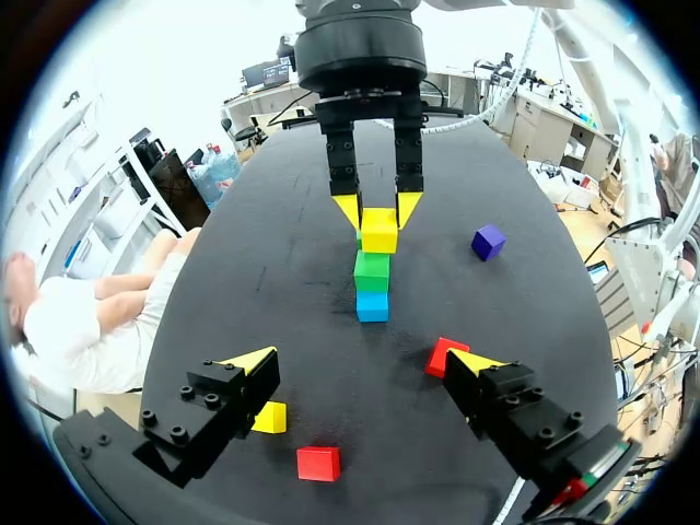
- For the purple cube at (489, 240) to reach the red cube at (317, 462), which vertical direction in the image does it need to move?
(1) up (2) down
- (2)
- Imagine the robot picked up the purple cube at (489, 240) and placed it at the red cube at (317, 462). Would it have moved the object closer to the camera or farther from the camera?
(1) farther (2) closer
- (2)
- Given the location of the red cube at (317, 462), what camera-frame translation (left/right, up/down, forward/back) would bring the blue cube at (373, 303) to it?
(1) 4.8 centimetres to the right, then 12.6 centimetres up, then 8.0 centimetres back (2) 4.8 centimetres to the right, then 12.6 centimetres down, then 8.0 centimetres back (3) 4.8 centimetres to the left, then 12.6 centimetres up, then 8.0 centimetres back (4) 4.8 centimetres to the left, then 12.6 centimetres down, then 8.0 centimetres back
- (4)
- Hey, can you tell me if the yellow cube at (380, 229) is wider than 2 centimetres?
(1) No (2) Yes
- (2)
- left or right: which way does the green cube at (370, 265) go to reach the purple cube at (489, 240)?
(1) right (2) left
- (1)
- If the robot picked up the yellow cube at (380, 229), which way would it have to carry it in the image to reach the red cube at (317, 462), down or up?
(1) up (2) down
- (2)
